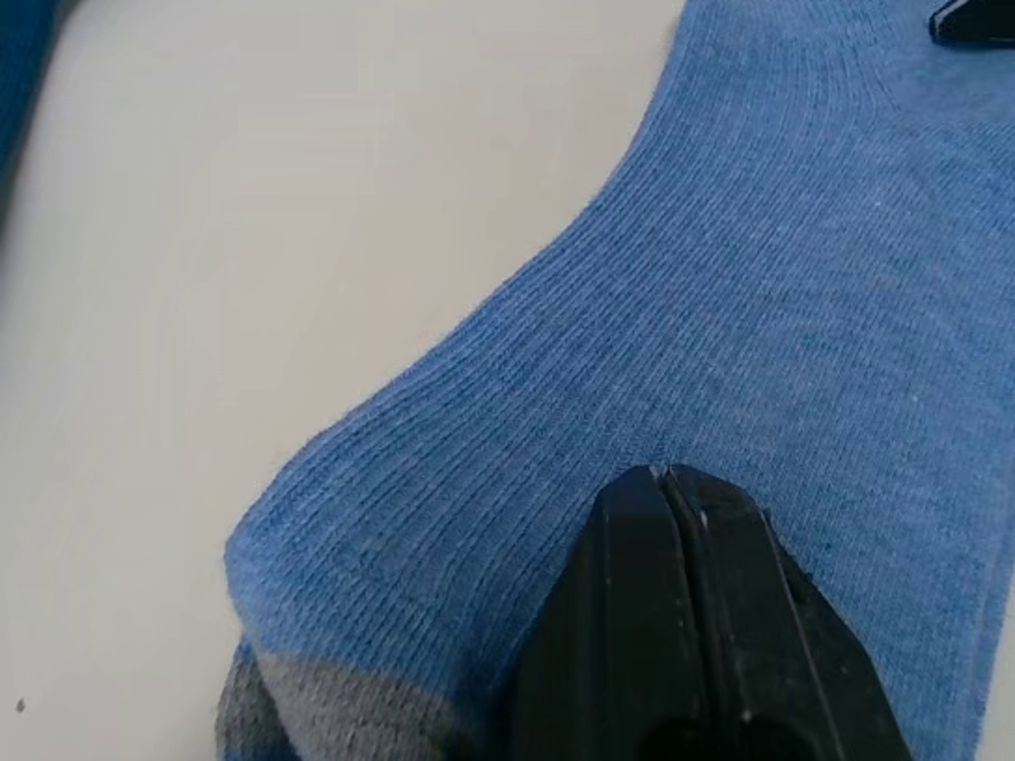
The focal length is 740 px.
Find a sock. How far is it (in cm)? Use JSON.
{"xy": [855, 241], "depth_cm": 12.1}
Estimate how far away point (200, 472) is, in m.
0.100
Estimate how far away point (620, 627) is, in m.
0.061
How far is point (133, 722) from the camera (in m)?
0.083
